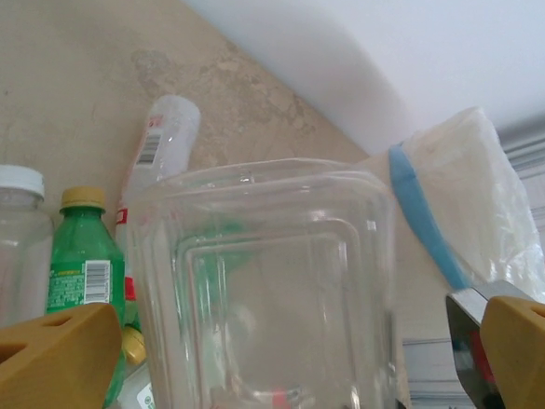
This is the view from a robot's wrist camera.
Which direction, left or right, aligns the end effector with the green bottle at x=84, y=260?

Left, no doubt.

Is the green bottle at x=84, y=260 still farther away than 6.9 centimetres along the line the tool tip is pointing? Reply YES or NO.

YES.

